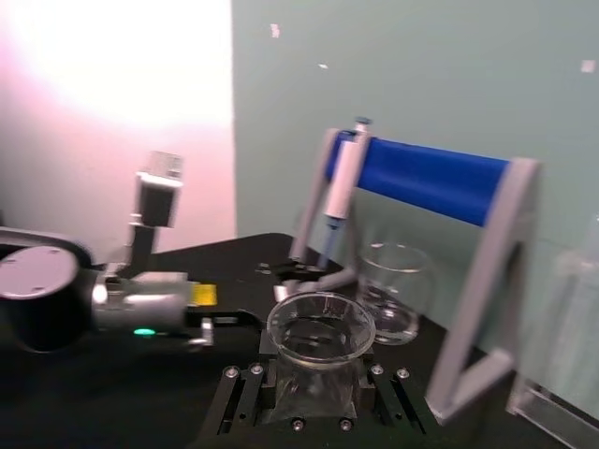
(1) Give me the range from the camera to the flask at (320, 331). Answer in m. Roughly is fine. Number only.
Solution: 0.17
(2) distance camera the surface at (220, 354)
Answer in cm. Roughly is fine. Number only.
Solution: 47
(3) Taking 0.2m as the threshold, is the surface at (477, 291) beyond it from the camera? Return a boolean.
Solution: true
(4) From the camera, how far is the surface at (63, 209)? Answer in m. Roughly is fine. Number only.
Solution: 0.89
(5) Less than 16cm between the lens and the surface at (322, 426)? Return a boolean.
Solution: true
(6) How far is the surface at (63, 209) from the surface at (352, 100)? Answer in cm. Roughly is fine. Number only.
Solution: 73
